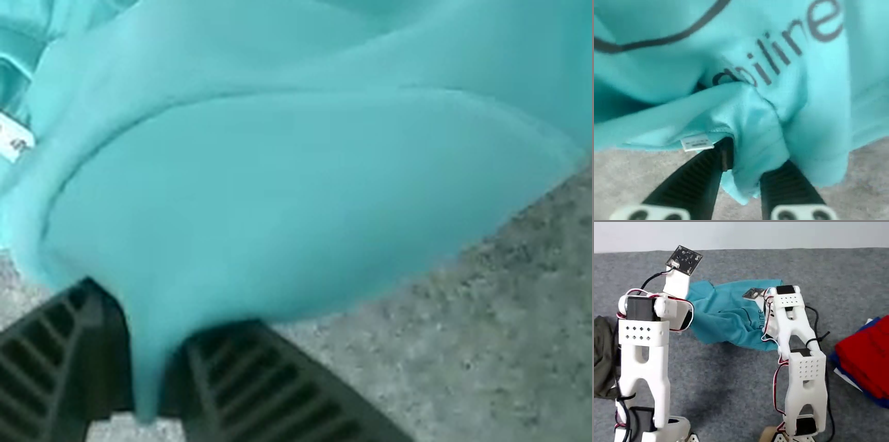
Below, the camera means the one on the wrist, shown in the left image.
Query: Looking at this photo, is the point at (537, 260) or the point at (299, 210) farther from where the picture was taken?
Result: point at (537, 260)
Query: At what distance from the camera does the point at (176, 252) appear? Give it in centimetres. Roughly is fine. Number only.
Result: 13
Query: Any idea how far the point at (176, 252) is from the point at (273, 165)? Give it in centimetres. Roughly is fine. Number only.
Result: 2
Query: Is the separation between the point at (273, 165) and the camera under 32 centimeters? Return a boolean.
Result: True
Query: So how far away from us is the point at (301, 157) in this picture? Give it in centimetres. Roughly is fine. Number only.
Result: 14
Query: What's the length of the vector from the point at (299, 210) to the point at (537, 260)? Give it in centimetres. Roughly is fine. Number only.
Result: 17
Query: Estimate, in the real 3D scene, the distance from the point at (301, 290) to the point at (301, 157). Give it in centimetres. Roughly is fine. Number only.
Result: 2
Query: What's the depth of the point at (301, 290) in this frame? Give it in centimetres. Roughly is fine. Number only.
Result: 13
